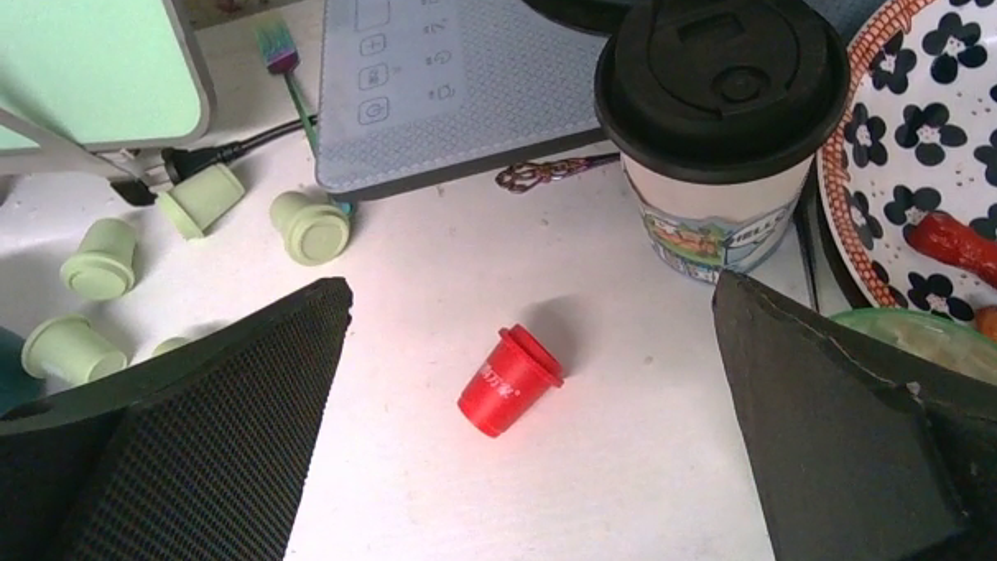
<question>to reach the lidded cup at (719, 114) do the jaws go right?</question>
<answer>yes</answer>
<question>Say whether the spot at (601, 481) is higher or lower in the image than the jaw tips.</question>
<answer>lower</answer>
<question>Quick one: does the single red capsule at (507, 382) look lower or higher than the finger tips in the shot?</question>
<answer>lower</answer>
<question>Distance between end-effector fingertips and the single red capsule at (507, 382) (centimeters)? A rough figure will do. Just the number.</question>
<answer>14</answer>
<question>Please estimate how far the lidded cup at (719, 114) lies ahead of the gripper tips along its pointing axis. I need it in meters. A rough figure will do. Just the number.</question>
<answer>0.07</answer>
